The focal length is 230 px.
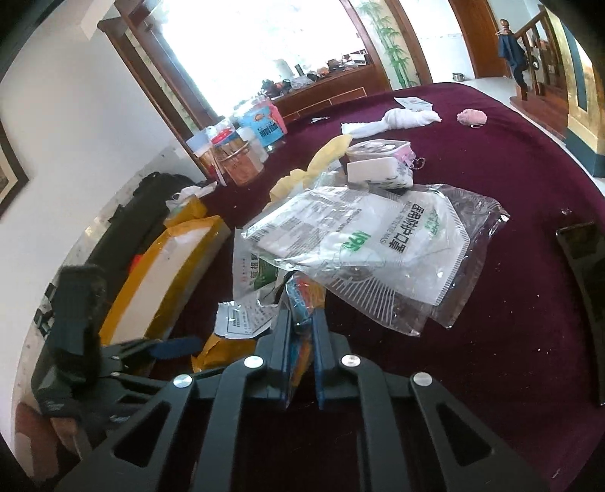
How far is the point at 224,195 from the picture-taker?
539mm

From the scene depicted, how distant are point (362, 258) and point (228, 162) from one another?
0.436m

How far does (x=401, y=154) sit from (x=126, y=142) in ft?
6.016

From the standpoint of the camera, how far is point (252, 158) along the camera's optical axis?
1.616ft

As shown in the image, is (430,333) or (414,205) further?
(414,205)

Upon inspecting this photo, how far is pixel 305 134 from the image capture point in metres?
0.590

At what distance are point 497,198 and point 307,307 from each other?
0.770 feet

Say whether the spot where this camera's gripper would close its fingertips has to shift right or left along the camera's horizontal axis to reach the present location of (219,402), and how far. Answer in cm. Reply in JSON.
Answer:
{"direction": "left", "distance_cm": 2.6}

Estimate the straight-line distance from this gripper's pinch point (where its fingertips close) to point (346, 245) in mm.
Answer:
64

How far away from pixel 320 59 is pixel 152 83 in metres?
1.283

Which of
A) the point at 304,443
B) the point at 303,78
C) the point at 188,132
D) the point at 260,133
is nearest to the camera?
the point at 304,443

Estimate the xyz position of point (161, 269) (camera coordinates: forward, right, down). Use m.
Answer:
(0.423, -0.293, 0.030)

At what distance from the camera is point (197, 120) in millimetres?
1372

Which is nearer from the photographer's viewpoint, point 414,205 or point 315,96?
point 414,205

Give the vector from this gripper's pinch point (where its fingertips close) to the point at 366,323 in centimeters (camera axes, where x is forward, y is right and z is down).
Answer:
(4.4, 5.0, 1.7)

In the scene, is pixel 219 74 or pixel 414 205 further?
pixel 219 74

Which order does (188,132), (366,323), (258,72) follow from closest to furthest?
1. (366,323)
2. (258,72)
3. (188,132)

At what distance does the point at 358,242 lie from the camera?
6.49 inches

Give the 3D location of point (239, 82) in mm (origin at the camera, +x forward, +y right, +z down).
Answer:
(1263, -437, -1204)

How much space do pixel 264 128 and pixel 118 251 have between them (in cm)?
114.1

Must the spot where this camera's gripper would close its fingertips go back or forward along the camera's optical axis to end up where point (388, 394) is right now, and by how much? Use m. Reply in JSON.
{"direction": "back", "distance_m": 0.069}

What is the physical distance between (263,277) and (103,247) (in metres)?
1.362

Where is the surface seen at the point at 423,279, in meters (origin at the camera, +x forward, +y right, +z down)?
(0.166, 0.096, 0.020)

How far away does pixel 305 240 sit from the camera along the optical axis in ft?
0.571

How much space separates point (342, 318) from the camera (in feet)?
0.608

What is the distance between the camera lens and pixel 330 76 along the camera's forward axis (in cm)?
98.4

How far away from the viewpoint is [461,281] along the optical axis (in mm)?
152
